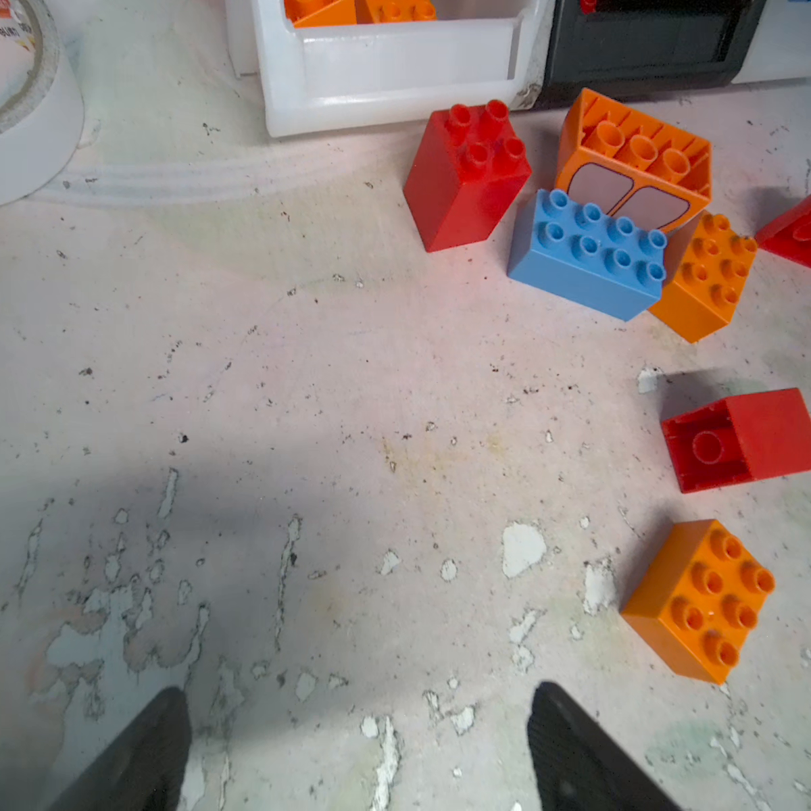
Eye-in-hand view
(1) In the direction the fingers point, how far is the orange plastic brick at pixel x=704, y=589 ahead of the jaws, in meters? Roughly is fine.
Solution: 0.06 m
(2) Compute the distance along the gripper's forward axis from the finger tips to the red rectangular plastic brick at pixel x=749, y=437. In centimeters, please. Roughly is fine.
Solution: 9 cm
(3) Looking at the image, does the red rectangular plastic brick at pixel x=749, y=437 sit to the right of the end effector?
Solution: yes
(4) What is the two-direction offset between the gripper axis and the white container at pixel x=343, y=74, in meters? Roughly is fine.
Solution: left: 0.01 m / up: 0.12 m
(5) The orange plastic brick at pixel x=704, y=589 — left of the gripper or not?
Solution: no
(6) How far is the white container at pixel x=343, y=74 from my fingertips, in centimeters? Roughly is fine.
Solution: 19 cm
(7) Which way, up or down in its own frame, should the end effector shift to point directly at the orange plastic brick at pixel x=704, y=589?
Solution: down
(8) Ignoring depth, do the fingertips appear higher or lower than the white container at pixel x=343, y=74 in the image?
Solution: lower
